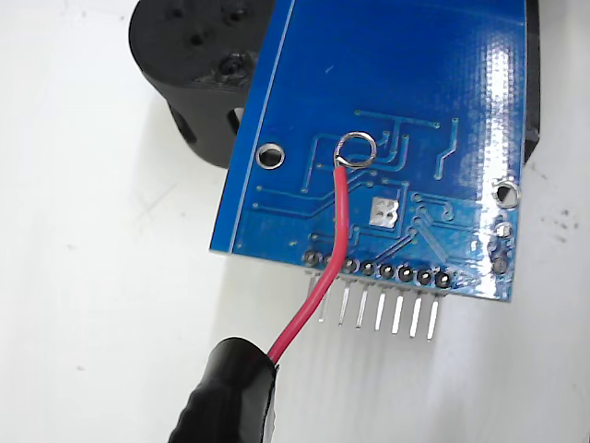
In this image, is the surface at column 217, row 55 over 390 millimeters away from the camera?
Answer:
no
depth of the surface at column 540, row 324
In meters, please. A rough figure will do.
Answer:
It's about 0.24 meters away.
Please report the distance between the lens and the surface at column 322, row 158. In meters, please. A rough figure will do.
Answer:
0.19 meters from the camera.
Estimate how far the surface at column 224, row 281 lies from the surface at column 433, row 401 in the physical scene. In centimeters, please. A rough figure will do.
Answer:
Roughly 10 centimeters in a straight line.
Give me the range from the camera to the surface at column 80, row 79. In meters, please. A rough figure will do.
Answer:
The camera is 0.31 meters from the surface at column 80, row 79.
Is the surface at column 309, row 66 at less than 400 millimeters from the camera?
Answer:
yes
